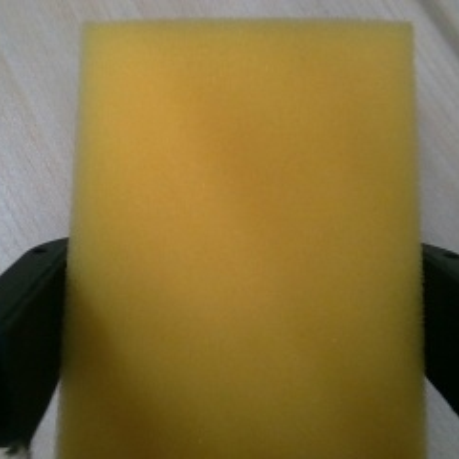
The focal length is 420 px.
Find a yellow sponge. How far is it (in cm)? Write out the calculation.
Location: (241, 238)
Endpoints: (71, 239), (417, 239)
Apparent size = 417 − 71 = 346 px
Actual size ≈ 6.7 cm
Depth = focal length × actual size ÷ apparent size = 420 × 6.7 ÷ 346 = 8.1 cm
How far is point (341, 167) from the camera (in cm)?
7.8
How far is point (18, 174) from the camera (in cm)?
11.8
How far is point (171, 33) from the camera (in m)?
0.079
